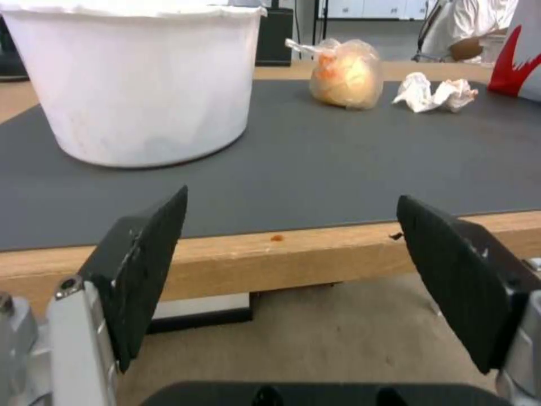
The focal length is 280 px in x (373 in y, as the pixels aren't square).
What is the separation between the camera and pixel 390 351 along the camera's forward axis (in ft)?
3.371

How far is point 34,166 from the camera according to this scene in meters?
0.218

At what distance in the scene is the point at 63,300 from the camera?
6.9 centimetres

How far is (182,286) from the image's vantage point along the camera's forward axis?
15.6 centimetres

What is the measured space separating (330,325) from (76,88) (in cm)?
109.2

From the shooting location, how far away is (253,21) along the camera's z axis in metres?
0.223

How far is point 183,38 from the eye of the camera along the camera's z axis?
0.587 ft

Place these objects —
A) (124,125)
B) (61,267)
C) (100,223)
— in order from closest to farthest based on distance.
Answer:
(61,267) → (100,223) → (124,125)

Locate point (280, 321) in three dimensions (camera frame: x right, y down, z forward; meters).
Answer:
(0.045, 0.362, 1.123)

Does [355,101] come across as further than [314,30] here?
No

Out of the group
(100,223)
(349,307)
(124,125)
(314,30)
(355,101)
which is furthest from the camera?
(314,30)

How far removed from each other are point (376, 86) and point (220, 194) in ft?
0.899

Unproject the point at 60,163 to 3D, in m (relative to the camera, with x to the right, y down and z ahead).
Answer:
(-0.172, -0.025, 0.223)

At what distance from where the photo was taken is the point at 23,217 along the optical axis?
16.7 cm

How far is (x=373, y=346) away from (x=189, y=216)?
105.2cm

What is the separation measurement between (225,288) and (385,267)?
102mm

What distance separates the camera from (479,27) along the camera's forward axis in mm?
1800

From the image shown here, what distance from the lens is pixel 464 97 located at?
1.214 ft

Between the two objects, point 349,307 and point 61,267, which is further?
point 349,307

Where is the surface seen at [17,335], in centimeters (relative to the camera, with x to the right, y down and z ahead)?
(-6.3, 2.5, 6.8)

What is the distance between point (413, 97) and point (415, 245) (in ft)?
1.085

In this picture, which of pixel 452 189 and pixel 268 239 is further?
pixel 452 189

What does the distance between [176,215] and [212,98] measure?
0.391 feet
